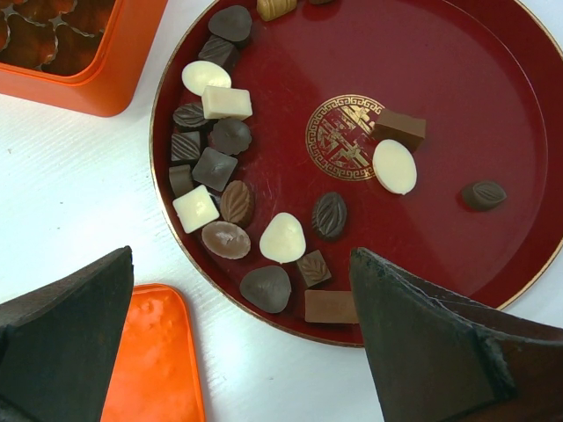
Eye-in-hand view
To slide the orange compartmented box at [91, 88] away from the centre of the photo, which side of it should you push on, right or left?

Right

Suppose the picture is rotated 270 degrees counterclockwise. Is the dark-red plate at [456, 61] then in the bottom or top half?

Bottom

If I push the orange compartmented box at [91, 88] from its left side, will it move away from the centre or toward the centre of the photo?

Toward the centre

